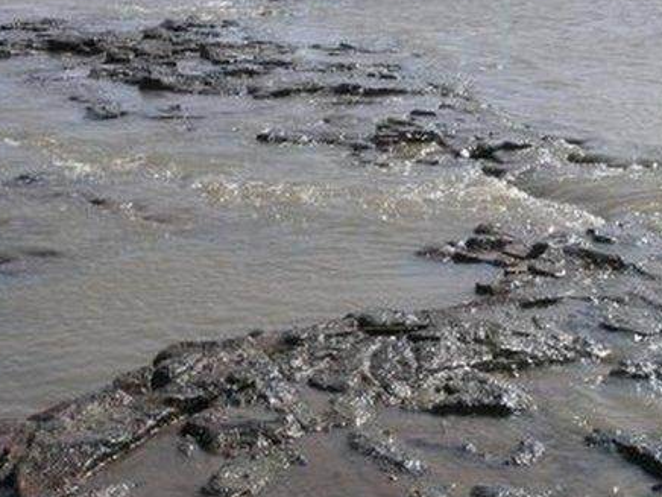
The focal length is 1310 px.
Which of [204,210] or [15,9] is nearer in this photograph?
[204,210]

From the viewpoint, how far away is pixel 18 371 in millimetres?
5977

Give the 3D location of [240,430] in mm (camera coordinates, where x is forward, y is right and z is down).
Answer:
(5215, -355, 718)

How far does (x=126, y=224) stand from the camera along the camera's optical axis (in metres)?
8.10

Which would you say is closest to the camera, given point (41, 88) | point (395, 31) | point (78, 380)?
point (78, 380)

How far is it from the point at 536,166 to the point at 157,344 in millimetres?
3724

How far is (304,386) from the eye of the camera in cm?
560

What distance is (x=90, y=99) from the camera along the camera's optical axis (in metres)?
11.8

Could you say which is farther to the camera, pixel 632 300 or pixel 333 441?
pixel 632 300

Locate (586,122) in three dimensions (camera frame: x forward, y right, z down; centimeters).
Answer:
(1036, 204, -101)

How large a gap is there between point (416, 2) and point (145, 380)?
1315 centimetres

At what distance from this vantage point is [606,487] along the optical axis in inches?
188

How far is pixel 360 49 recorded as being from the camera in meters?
14.0

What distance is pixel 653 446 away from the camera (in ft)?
16.4

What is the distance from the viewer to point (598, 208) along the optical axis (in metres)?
8.12

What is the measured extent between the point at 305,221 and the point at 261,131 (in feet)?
7.95

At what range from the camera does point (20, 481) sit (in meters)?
4.81

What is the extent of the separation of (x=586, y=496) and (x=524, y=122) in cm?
599

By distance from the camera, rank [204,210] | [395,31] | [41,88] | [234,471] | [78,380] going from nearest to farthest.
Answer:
[234,471] < [78,380] < [204,210] < [41,88] < [395,31]

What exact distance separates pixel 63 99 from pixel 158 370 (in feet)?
21.9

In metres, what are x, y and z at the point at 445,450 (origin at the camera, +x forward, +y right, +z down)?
(5.05, 0.44, 0.78)

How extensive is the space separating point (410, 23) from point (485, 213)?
27.4ft

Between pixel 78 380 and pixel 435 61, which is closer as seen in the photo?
pixel 78 380
